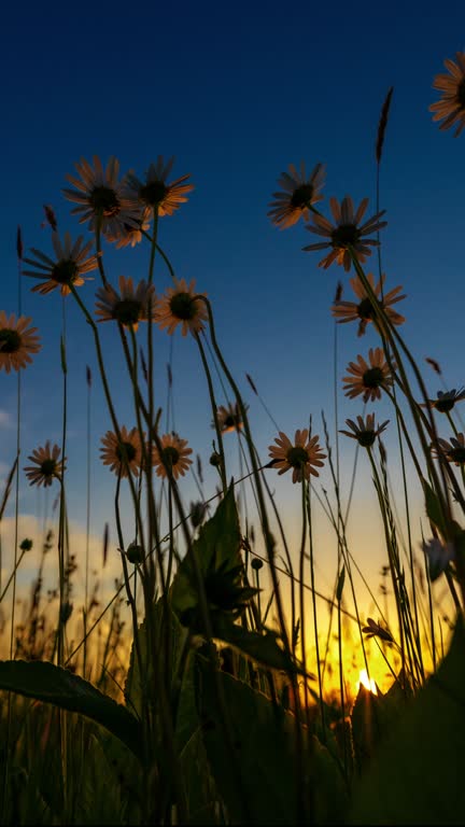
Question: How far away does the thin flower stem at pixel (313,601) sit from the point where this was shot? [centimetres] Answer in JSON.
Answer: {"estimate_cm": 57.4}

